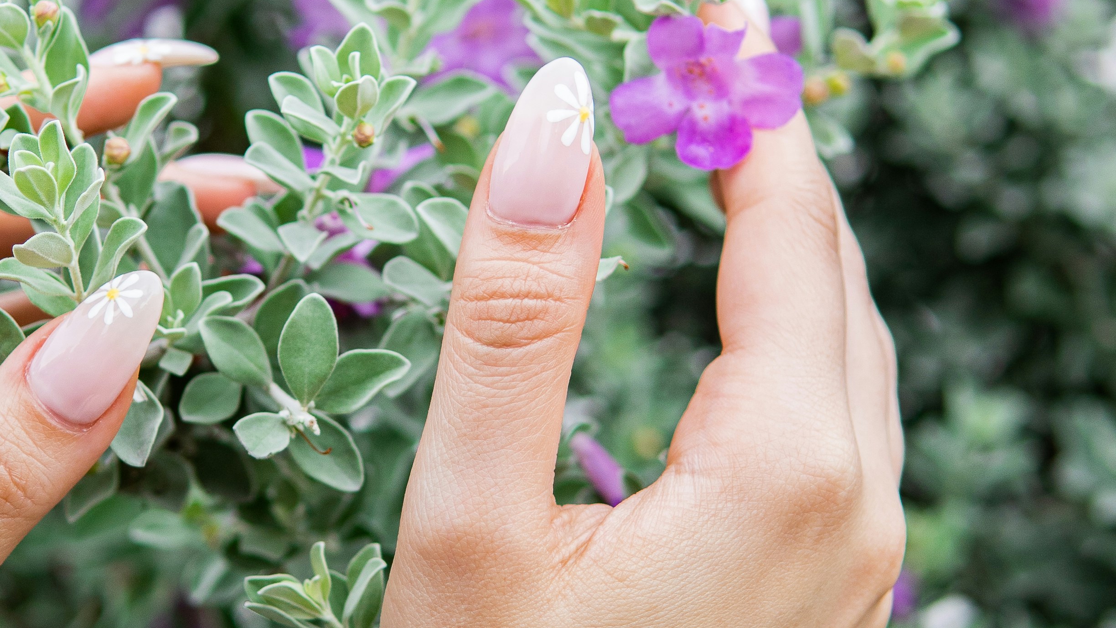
Work out how far the purple flower @ (704, 93) is from the point at (309, 545). A rough figure will do.
I'd say 9 centimeters.
Which of these two is further from the camera: the point at (309, 545), the point at (54, 402)?
Probably the point at (309, 545).
What distance is the purple flower @ (704, 93) from the camera at? A rough figure will do.
Its depth is about 29 centimeters.
How far into the scene is the point at (534, 389), counting from the camera? A rough figure will do.
It's about 26 centimeters away.
Let me know the depth of the point at (702, 550). A rough figure will do.
26 centimeters from the camera.
How far is the point at (534, 389) to the point at (702, 550)? A rough figure will do.
Estimated: 3 centimeters.
